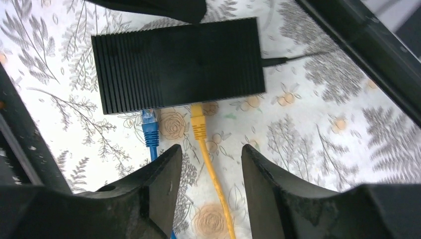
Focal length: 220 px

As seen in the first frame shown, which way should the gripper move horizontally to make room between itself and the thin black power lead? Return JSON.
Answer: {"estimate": "left"}
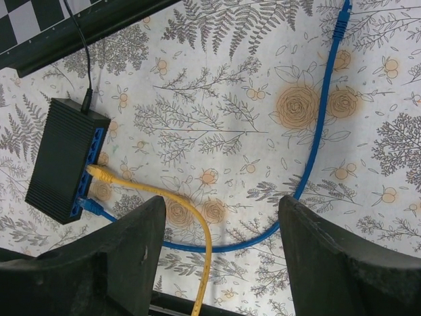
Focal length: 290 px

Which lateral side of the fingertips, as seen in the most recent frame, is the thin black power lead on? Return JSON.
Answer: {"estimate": "left"}
